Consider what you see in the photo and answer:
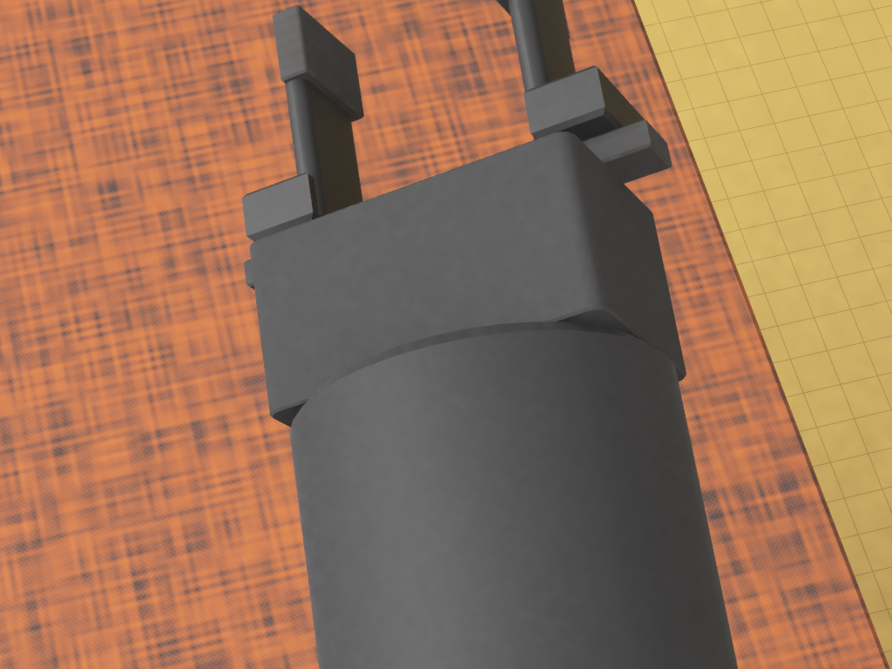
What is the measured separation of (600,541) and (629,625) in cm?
1.5

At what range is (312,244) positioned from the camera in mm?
384

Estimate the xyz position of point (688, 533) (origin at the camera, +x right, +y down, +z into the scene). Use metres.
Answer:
(0.042, 0.035, 0.352)

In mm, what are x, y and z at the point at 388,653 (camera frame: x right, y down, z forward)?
(-10, 53, 338)

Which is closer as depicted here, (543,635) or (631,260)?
(543,635)

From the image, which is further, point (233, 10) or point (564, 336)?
point (233, 10)

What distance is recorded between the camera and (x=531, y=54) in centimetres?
39.1

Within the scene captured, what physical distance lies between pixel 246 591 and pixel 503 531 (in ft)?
1.032

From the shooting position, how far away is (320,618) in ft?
1.173

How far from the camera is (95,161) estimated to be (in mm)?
715

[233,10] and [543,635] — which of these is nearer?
[543,635]

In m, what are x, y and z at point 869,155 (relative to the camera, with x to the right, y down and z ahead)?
(0.329, -0.139, 1.574)

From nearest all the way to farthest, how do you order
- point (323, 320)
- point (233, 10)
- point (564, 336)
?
point (564, 336) < point (323, 320) < point (233, 10)

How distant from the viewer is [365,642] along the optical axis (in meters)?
0.343

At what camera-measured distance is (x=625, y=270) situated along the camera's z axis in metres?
0.374

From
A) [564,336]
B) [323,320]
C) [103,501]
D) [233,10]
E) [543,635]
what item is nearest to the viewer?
[543,635]

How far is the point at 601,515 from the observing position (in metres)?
0.341

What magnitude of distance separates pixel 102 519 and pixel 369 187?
15.2 cm

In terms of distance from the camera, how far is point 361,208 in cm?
38.2

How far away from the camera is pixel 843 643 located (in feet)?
2.080

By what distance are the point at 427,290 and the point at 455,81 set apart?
1.226ft

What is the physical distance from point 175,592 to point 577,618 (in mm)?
327
